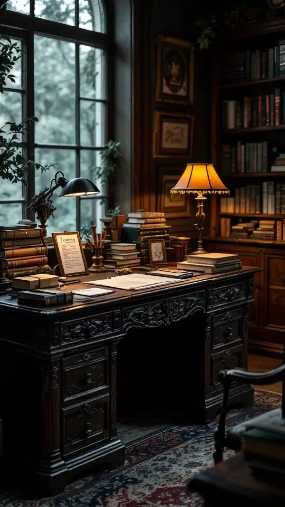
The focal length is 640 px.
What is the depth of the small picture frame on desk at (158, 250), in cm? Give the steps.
Opposite edges: (156, 238), (158, 264)
Real size ≈ 17.6 cm
Size in pixels = √((158 − 156)² + (264 − 238)²) = 26 px
Distance from the camera = focal length × real size / size in pixels = 640 × 17.6 / 26 = 433.2 cm
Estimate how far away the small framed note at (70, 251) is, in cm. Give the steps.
Opposite edges: (64, 231), (75, 275)
Real size ≈ 26.9 cm
Size in pixels = √((75 − 64)² + (275 − 231)²) = 45 px
Distance from the camera = focal length × real size / size in pixels = 640 × 26.9 / 45 = 382.6 cm
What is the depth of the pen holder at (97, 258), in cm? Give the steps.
Opposite edges: (97, 247), (97, 272)
Real size ≈ 15.8 cm
Size in pixels = 272 − 247 = 25 px
Distance from the camera = focal length × real size / size in pixels = 640 × 15.8 / 25 = 404.5 cm
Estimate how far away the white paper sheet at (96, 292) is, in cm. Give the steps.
Opposite edges: (74, 295), (113, 290)
Real size ≈ 20.7 cm
Size in pixels = √((113 − 74)² + (295 − 290)²) = 39 px
Distance from the camera = focal length × real size / size in pixels = 640 × 20.7 / 39 = 339.7 cm
